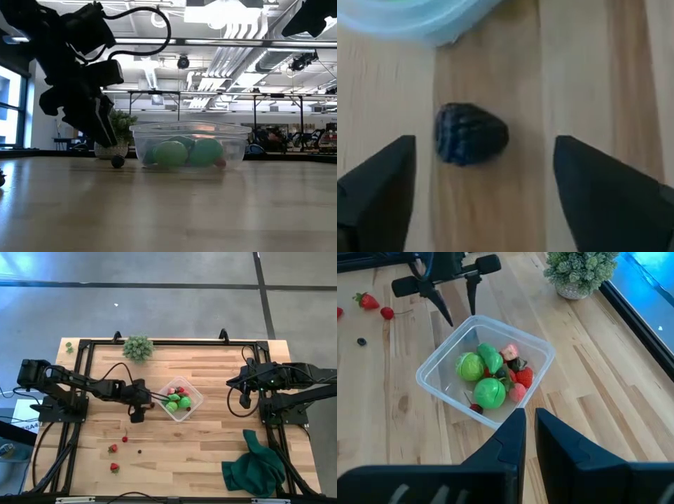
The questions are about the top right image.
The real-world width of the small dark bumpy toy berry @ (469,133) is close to 1 inch.
